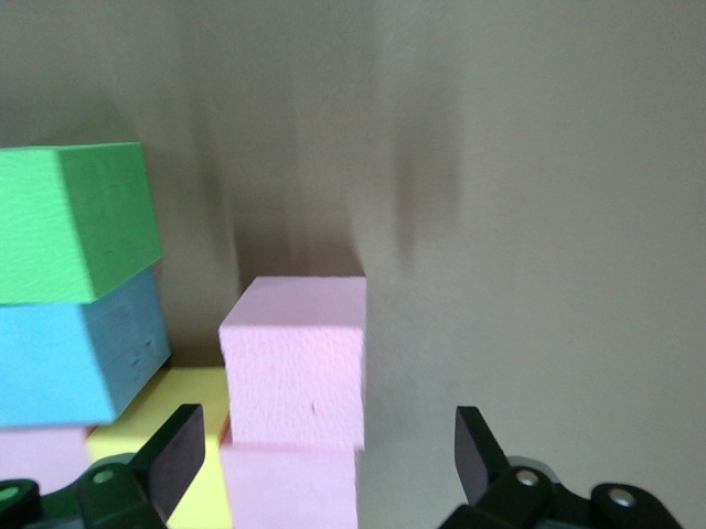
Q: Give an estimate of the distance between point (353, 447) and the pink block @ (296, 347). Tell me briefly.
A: The estimated distance from the pink block @ (296, 347) to point (353, 447) is 2.0 inches.
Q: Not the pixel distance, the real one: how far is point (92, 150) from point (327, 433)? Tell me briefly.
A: Measured in 3D, the distance from point (92, 150) to point (327, 433) is 6.0 inches.
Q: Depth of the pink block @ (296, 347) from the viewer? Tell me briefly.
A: Relative to the camera, the pink block @ (296, 347) sits at a depth of 6.6 inches.
